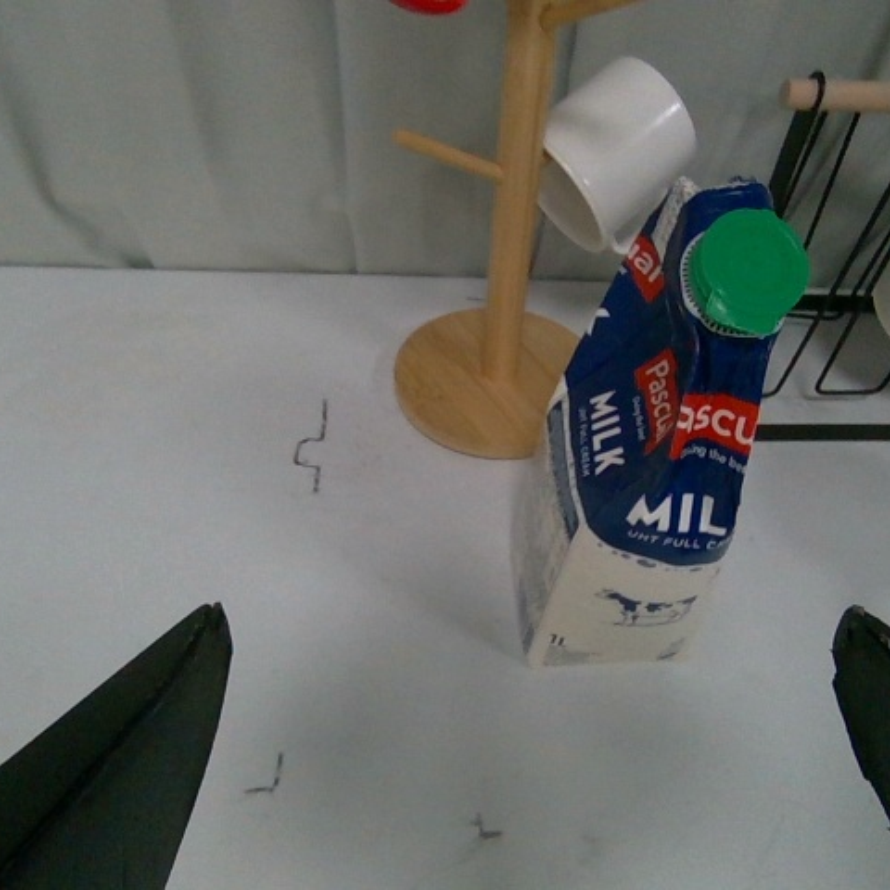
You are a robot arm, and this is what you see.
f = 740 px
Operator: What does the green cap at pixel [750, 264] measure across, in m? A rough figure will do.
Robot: 0.03 meters
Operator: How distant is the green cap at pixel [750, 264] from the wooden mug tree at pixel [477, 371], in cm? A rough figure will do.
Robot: 26 centimeters
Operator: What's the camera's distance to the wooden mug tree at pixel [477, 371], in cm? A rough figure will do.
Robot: 44 centimeters
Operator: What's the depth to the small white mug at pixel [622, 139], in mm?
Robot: 336 millimeters
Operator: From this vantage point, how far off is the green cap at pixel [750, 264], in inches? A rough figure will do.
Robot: 7 inches
